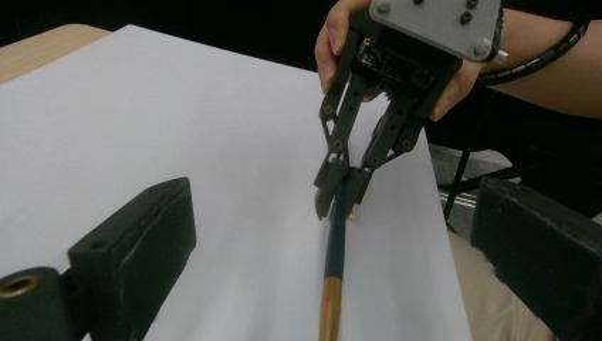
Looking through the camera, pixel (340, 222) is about 7.1 in away.
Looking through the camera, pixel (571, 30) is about 9.0 in away.
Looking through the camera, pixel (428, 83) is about 7.1 in away.
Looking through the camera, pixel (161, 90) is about 15.3 in away.
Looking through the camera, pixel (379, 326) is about 8.8 in away.
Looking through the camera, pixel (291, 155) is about 13.6 in away.
